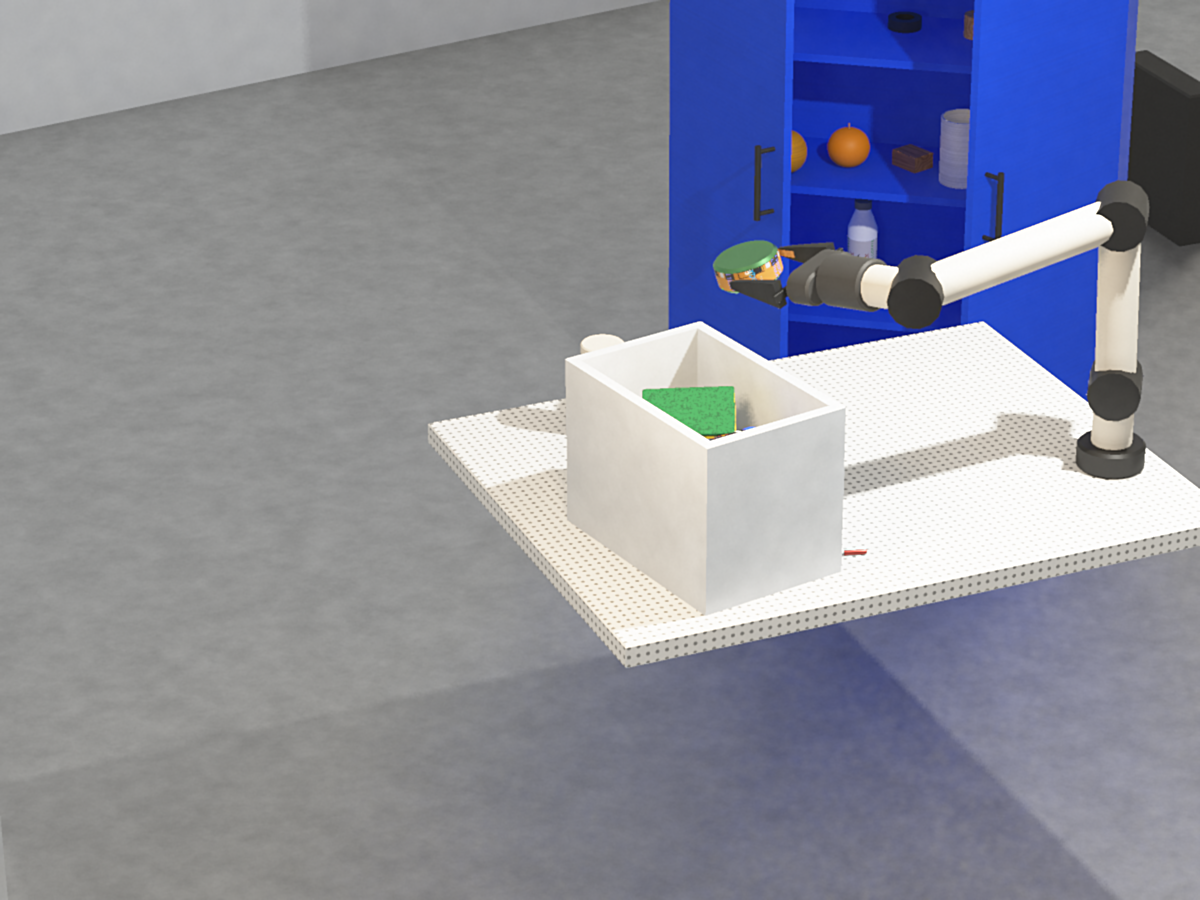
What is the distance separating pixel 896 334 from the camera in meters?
6.293

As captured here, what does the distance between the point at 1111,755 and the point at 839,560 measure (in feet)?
3.595

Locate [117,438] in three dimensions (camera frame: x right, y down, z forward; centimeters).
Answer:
(-84.1, -2.0, 621.5)

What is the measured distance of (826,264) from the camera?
4401 millimetres

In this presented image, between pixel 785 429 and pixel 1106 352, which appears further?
pixel 1106 352

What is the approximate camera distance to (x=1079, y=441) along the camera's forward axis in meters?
4.544

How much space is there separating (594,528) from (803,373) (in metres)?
0.561

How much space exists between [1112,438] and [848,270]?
0.425 m

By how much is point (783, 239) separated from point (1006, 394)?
1.026 metres

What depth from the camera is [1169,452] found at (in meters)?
6.144

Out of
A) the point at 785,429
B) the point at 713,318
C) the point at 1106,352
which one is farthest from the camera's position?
the point at 713,318

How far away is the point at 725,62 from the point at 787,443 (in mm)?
1692

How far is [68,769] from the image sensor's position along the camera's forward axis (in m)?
5.213

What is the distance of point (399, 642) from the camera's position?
5.552 meters

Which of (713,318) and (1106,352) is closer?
(1106,352)

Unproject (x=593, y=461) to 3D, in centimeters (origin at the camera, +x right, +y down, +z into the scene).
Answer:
(-0.8, 1.4, 433.6)

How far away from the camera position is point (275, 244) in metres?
7.001

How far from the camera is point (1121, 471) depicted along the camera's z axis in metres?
4.513

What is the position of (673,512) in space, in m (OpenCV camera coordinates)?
(0.087, 0.074, 4.205)

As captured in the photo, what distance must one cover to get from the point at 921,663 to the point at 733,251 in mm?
1148

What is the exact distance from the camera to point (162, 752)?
5255 millimetres

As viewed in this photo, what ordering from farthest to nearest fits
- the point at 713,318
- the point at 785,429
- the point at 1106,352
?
the point at 713,318, the point at 1106,352, the point at 785,429

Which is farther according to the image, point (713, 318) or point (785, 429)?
point (713, 318)
